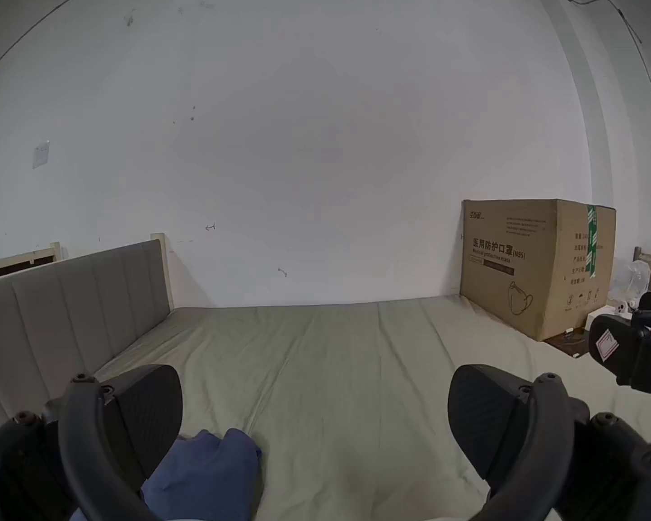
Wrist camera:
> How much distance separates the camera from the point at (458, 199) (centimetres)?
118.5 cm.
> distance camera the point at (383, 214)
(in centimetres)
117.4 cm.
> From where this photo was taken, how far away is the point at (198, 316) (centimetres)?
106.0 cm.
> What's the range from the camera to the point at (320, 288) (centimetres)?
121.3 cm.
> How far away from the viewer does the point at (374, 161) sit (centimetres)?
112.4 cm.
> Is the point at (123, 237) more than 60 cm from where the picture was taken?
Yes.
